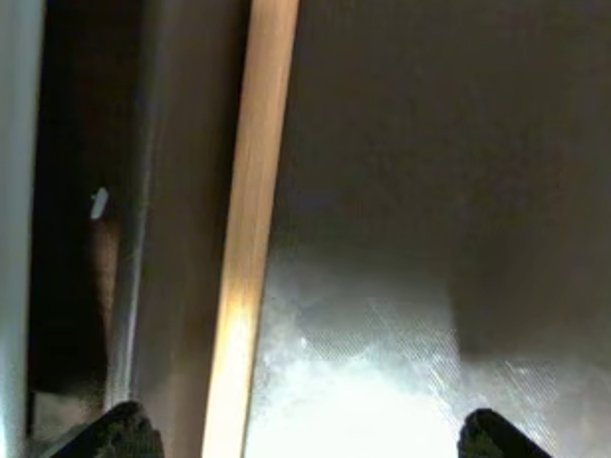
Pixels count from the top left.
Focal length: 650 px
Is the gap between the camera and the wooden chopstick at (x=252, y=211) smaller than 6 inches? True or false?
True.
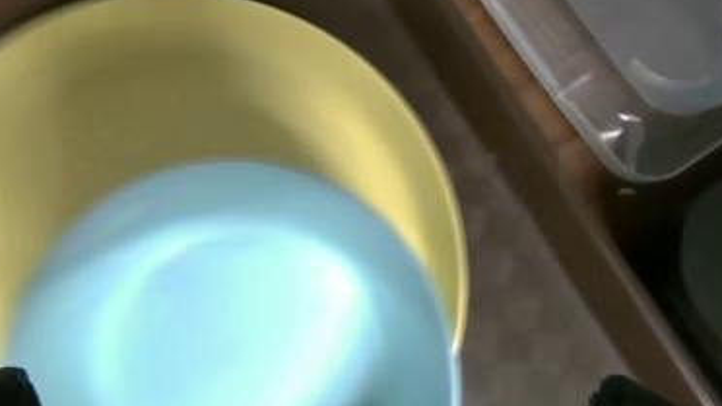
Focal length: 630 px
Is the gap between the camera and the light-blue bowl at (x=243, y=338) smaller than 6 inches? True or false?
False.
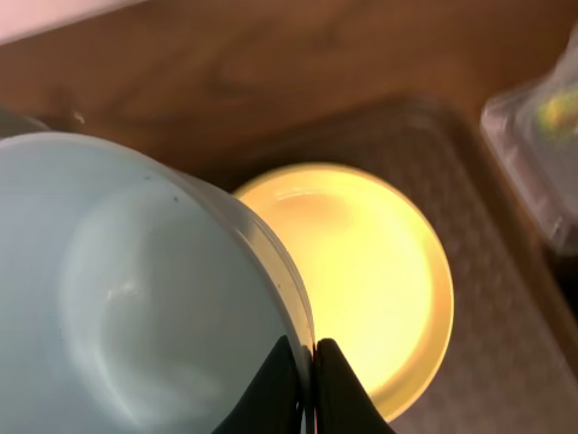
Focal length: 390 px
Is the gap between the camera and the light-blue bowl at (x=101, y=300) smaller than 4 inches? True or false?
False.
